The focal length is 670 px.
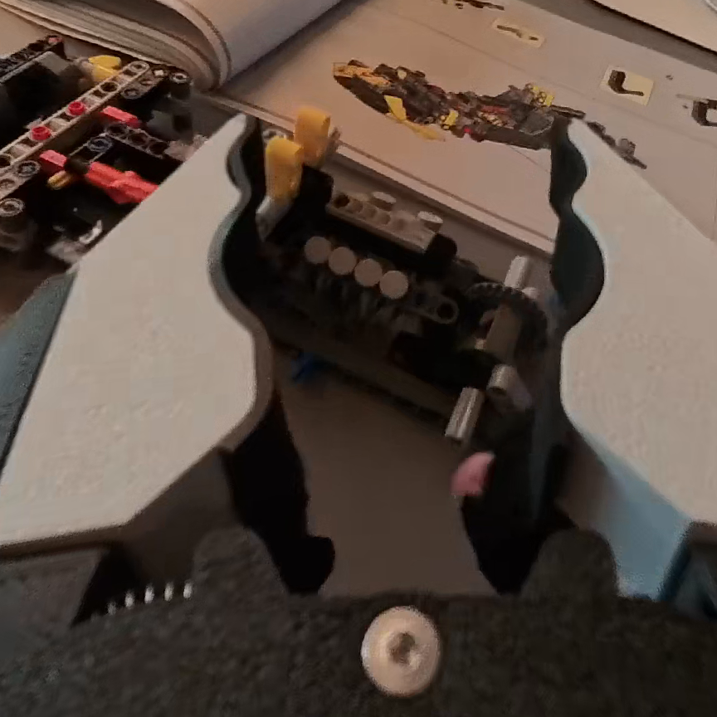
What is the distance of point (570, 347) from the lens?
8.0 centimetres

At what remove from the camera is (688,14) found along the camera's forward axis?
0.372m

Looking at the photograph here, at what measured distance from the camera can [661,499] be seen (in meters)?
0.067

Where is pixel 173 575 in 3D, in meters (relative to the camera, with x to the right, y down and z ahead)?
(-0.018, 0.019, 0.076)

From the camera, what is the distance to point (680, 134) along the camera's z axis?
30.1 centimetres

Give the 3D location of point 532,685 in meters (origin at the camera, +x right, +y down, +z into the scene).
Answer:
(0.013, 0.022, 0.054)

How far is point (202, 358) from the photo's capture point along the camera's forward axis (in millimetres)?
83

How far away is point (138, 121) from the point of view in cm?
22.9

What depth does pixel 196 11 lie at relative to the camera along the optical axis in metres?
0.247

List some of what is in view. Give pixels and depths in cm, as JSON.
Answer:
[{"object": "chassis", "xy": [378, 282], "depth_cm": 18.8}]

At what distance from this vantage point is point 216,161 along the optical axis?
0.370 ft
